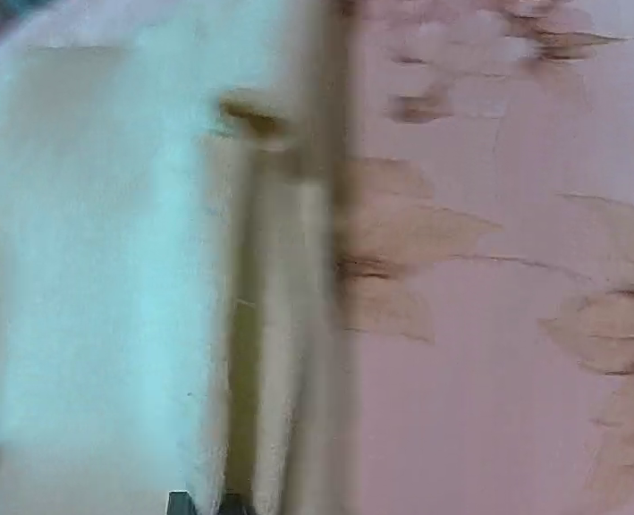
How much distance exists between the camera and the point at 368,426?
0.569 feet

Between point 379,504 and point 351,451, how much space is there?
1.7cm

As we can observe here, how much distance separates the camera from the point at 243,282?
176 mm

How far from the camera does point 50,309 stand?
21.2 centimetres

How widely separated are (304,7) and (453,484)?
17.7 cm

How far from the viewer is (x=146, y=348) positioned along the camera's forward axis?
0.187m

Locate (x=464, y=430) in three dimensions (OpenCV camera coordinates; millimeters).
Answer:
(38, 42, 162)

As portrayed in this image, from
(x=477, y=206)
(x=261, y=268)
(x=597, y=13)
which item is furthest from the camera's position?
(x=597, y=13)

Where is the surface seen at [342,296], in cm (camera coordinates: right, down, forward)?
(0.8, 1.2, 20.1)

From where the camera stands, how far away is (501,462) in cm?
15.2

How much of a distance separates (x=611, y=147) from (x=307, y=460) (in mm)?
131

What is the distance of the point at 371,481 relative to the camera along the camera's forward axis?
0.538ft

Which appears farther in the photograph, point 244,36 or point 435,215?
point 244,36

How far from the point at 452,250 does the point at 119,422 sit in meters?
0.109

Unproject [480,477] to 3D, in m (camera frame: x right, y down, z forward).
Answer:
(0.041, 0.052, 0.152)

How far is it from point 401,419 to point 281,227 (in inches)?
2.56

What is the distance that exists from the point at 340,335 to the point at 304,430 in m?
0.035

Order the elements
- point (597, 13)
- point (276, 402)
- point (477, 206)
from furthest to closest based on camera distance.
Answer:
1. point (597, 13)
2. point (477, 206)
3. point (276, 402)

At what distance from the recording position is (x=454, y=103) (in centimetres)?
23.6

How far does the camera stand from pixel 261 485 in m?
0.147

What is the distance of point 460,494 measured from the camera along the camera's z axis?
5.97 inches

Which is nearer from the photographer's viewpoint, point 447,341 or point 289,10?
point 447,341
